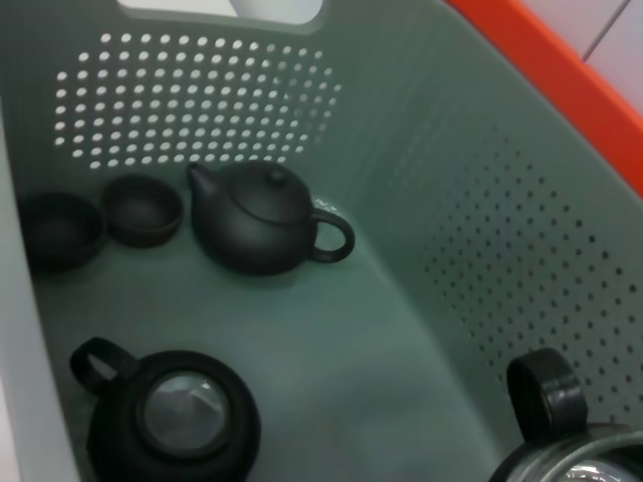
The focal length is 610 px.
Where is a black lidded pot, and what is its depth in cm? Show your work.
Position in the image: (176, 423)
Edge pixels: (94, 410), (256, 410)
Size in the image = 256 - 94 = 162 px
True size ≈ 7.4 cm
Distance = focal length · true size / size in the image = 610 · 7.4 / 162 = 27.9 cm
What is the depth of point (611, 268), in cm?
28.8
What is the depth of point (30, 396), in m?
0.139
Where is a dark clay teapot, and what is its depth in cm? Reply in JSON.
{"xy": [263, 217], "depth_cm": 35.2}
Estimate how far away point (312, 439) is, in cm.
32.5
